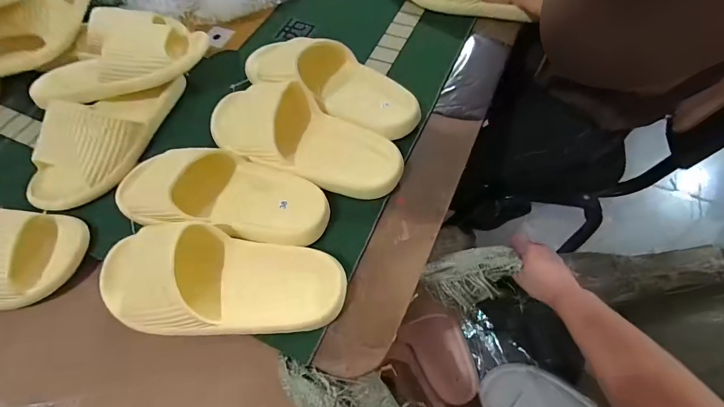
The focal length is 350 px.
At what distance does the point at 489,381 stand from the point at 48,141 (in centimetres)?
71.2

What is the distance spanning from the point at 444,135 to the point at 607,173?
1.496 feet

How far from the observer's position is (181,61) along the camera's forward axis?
47.1cm

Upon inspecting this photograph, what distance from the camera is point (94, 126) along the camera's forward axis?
1.364 feet

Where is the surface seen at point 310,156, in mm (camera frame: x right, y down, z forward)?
(-62, -57, 421)

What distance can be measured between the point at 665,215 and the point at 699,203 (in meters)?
0.102

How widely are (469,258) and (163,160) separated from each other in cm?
40.3

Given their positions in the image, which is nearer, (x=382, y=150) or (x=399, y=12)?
(x=382, y=150)

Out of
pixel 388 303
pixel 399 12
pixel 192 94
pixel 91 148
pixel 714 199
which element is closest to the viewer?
pixel 388 303

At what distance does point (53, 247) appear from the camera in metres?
0.383

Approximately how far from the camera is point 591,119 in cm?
59.8

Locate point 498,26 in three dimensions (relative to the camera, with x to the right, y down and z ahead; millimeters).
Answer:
(214, -278, 551)

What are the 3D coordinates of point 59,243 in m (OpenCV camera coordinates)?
(-0.334, 0.044, 0.386)

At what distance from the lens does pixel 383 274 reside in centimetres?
37.2

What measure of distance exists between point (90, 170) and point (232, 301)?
249 mm

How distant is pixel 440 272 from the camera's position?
1.435ft

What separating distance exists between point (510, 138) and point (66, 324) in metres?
0.725

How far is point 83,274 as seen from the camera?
388 millimetres

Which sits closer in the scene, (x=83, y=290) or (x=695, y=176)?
(x=83, y=290)

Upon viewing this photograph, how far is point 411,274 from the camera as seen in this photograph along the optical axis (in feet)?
1.225

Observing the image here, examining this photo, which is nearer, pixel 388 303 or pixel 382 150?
pixel 388 303

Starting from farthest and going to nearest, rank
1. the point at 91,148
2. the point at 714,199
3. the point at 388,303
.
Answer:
the point at 714,199
the point at 91,148
the point at 388,303

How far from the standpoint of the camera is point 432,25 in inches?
21.99
